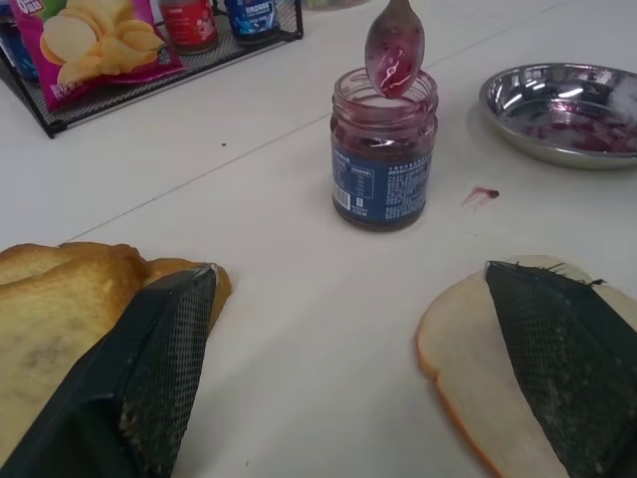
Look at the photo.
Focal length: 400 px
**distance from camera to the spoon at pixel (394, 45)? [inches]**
That's 7 in.

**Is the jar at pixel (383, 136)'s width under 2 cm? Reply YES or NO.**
NO.

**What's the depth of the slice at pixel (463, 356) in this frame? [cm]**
I'd estimate 16 cm.

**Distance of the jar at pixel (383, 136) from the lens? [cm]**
The jar at pixel (383, 136) sits about 19 cm away.

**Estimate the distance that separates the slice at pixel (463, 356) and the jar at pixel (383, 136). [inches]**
Just about 4 in.

